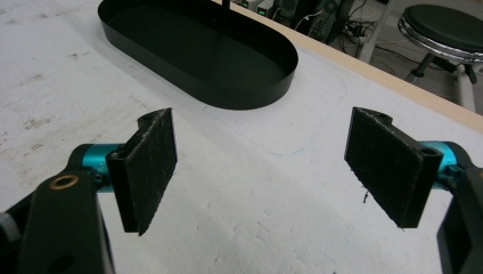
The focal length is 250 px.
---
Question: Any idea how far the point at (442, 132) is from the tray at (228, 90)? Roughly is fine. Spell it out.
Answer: Twenty-six centimetres.

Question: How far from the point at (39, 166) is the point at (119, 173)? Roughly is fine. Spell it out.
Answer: Twenty centimetres.

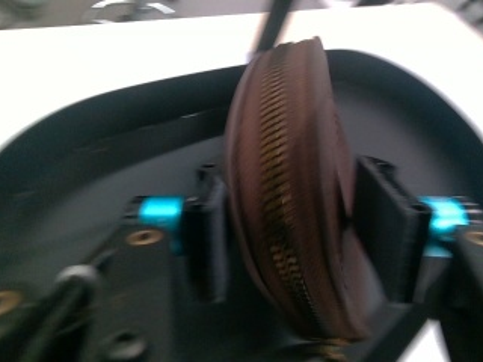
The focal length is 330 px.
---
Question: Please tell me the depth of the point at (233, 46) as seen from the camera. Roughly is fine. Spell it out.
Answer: Twenty-five centimetres.

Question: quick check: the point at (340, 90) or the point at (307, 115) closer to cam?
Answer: The point at (307, 115).

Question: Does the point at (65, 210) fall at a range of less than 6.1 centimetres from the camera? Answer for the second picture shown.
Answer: No.

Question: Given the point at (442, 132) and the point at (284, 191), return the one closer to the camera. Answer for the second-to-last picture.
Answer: The point at (284, 191).

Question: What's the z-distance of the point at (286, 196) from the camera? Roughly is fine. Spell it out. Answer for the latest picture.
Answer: Eight centimetres.

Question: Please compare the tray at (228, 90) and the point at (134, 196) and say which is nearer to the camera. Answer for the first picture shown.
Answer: The point at (134, 196).

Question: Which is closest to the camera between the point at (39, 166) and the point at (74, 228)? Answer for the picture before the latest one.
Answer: The point at (74, 228).

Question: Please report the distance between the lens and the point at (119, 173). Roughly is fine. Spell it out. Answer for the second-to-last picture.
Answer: Seven centimetres.

